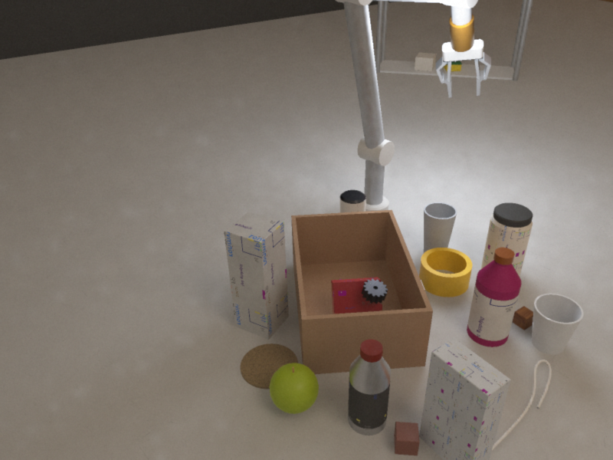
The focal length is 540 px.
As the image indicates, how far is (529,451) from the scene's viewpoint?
75.5cm

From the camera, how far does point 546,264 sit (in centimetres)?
111.4

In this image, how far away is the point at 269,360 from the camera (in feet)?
2.958

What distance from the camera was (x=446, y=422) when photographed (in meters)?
0.711

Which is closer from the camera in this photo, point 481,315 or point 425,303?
point 425,303

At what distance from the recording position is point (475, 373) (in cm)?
65.3

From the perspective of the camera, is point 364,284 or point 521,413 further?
point 364,284

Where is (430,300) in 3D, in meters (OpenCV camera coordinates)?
(0.234, 0.134, 1.026)

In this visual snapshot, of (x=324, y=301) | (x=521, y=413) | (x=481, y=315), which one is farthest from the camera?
(x=324, y=301)

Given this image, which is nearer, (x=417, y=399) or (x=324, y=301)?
(x=417, y=399)

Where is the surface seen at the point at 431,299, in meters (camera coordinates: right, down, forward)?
(0.236, 0.132, 1.029)

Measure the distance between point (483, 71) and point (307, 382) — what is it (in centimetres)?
92.9

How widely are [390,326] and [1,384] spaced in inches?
24.87

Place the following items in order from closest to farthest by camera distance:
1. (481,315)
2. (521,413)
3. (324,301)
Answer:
(521,413) → (481,315) → (324,301)

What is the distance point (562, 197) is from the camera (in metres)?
1.340

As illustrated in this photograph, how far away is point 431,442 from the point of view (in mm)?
756

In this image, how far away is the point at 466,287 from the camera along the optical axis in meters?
1.041

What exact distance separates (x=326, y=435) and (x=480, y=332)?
0.321 meters

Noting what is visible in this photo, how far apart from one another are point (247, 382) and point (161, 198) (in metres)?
0.662

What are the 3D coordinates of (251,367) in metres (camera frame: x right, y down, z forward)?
(-0.090, 0.226, 0.890)

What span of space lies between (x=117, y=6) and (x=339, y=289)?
2.284 m

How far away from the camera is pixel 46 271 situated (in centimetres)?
112.7

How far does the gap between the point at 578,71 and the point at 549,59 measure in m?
0.183
